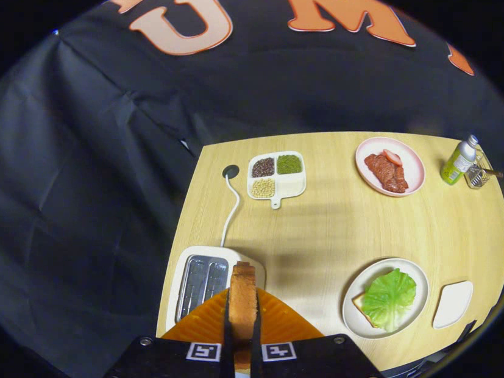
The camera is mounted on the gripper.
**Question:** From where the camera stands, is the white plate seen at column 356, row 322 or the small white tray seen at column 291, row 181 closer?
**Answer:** The white plate

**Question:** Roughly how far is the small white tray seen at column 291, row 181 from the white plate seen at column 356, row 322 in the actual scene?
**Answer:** About 408 mm

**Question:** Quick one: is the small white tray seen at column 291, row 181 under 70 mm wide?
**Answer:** No

